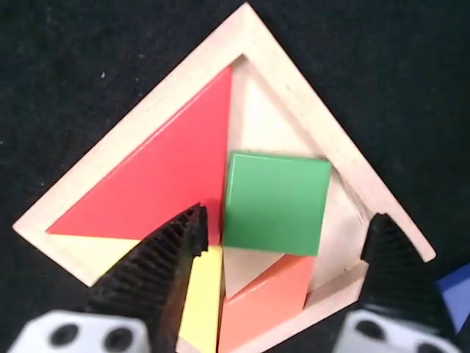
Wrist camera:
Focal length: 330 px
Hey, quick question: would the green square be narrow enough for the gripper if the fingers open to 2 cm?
No.
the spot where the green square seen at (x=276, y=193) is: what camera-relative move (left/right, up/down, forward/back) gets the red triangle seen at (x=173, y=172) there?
Right 3.8 cm; down 0.7 cm; back 0.1 cm.
